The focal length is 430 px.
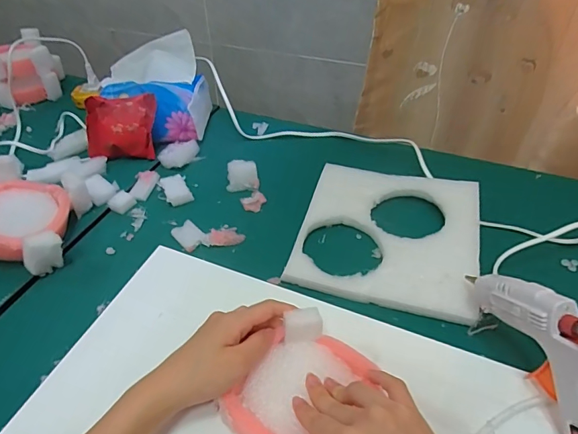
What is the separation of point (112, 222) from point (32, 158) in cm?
21.4

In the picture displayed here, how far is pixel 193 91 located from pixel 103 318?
335 mm

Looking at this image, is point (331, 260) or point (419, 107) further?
point (419, 107)

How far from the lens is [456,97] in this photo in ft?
2.208

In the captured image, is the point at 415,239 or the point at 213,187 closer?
the point at 415,239

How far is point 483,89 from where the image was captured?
0.637 meters

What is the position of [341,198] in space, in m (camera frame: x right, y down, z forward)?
(0.059, -0.021, 0.504)

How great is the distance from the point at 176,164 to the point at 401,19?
36.4 cm

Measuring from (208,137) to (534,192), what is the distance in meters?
0.418

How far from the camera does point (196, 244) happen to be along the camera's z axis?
0.469 m

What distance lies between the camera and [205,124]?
63.4 centimetres

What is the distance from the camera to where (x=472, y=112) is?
0.660 m

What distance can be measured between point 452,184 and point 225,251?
0.267 meters

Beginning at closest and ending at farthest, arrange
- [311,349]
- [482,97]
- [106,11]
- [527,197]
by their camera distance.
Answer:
[311,349], [527,197], [482,97], [106,11]

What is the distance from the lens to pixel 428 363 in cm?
36.4

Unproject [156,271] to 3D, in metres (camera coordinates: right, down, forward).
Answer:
(-0.135, 0.056, 0.432)

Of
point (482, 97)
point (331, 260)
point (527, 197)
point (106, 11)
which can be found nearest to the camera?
point (331, 260)

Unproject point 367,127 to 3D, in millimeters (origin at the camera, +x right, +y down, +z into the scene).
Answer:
(125, -144, 711)

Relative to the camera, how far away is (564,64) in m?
0.528

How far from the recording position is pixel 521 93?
58.9 cm

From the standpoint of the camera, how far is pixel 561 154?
1.969ft

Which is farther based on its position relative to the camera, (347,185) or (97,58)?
(97,58)

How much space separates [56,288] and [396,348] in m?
0.340
